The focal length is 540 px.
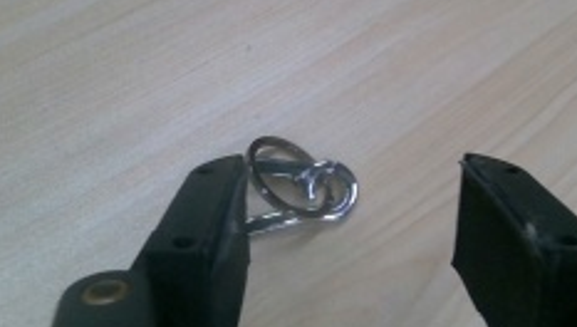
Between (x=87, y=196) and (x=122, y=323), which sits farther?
(x=87, y=196)

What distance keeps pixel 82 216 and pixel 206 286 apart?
89mm

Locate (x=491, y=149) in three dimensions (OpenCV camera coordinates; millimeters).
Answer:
(71, -5, 187)

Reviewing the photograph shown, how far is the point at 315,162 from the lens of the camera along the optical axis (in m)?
0.167

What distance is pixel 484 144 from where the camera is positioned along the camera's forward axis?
18.7 centimetres

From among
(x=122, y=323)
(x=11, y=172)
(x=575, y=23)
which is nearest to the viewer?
(x=122, y=323)

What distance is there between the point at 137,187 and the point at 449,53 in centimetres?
12.0

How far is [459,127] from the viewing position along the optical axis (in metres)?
0.187

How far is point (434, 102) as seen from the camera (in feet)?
0.615

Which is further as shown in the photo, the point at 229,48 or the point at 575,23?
the point at 575,23

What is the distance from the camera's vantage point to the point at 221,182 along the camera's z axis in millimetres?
95

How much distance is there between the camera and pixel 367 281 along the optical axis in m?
0.162

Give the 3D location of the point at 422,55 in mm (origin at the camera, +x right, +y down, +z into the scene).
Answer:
(48, -39, 193)

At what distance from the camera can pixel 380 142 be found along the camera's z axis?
0.584 feet

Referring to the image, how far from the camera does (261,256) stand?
0.157 m

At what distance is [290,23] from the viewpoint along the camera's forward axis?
0.185m

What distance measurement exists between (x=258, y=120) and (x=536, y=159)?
10.0cm

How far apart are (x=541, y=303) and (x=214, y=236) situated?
0.153 feet

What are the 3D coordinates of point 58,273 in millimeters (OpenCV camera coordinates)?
(-61, 29, 144)

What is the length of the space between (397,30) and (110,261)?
124 millimetres

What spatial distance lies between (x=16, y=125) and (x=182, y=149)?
47mm

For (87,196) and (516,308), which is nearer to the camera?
(516,308)

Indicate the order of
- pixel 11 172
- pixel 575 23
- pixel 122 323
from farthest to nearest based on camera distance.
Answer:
pixel 575 23 > pixel 11 172 > pixel 122 323
